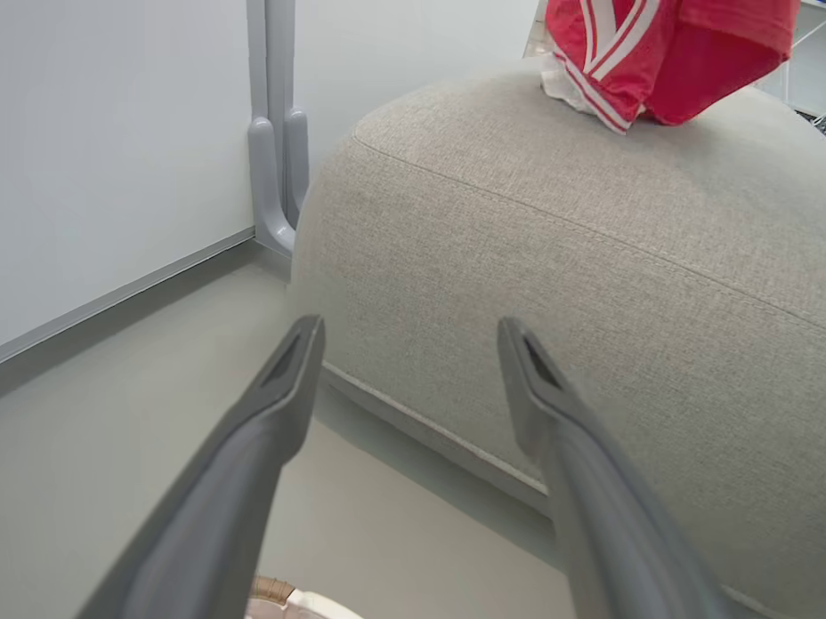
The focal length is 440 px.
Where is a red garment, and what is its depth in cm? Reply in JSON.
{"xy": [660, 56], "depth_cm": 31.5}
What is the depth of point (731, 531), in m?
0.29
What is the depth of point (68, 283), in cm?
45.5
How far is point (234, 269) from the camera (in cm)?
68.9
